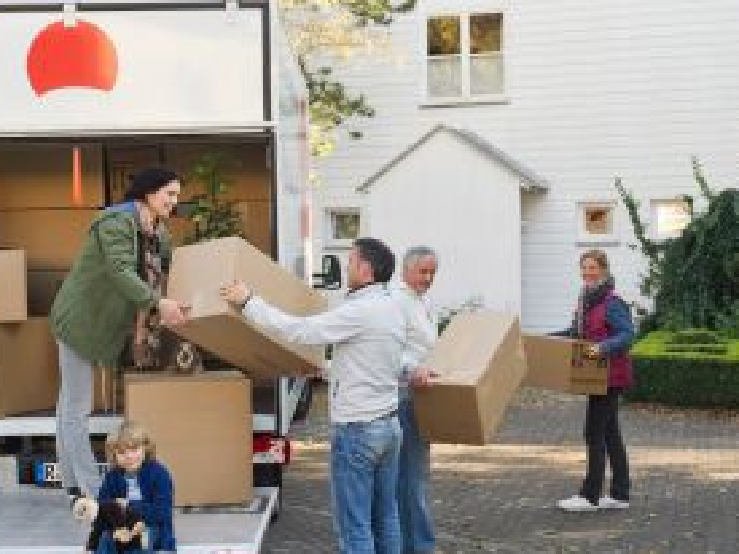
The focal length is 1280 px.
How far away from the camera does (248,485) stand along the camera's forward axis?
6.68m

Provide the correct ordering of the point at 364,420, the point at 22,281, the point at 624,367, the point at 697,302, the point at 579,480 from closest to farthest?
1. the point at 364,420
2. the point at 22,281
3. the point at 624,367
4. the point at 579,480
5. the point at 697,302

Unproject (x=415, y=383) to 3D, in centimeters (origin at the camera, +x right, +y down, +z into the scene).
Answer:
(24, 56, 677)

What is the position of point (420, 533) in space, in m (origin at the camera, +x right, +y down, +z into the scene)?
(0.31, 1.54, 7.72)

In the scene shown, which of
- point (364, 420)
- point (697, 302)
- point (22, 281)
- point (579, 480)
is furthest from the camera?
point (697, 302)

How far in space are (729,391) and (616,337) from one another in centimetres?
648

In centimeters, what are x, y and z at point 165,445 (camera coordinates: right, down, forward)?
(-104, 85, 654)

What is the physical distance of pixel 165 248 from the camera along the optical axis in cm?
726

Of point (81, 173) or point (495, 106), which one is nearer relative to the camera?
point (81, 173)

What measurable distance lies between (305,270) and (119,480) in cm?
384

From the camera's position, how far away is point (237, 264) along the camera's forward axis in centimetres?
610

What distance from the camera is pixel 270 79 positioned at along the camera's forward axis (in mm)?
6963

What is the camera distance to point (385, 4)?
70.2 feet

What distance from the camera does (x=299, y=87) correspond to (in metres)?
9.97

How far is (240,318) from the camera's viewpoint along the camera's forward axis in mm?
5974

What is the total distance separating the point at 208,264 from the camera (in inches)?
240

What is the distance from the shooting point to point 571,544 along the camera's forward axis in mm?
8069

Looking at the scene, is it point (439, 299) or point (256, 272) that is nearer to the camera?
point (256, 272)

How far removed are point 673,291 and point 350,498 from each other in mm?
15033

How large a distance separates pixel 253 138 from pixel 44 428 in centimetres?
198

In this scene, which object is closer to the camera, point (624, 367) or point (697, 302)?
point (624, 367)

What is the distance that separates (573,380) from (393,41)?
15.1 metres

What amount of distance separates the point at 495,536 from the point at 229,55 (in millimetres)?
3573
